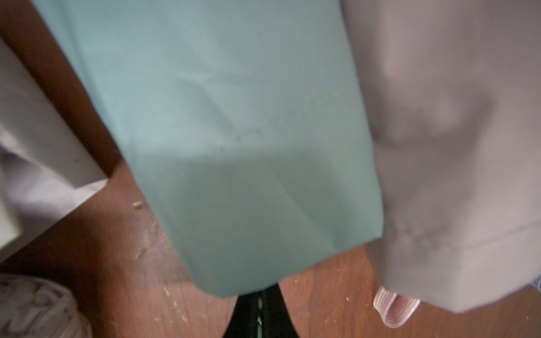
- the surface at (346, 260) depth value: 0.10 m.
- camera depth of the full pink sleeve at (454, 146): 0.05 m.
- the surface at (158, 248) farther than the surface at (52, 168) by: 0.03 m.
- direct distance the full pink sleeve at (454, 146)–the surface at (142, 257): 0.12 m.
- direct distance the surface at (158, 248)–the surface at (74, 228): 0.03 m.
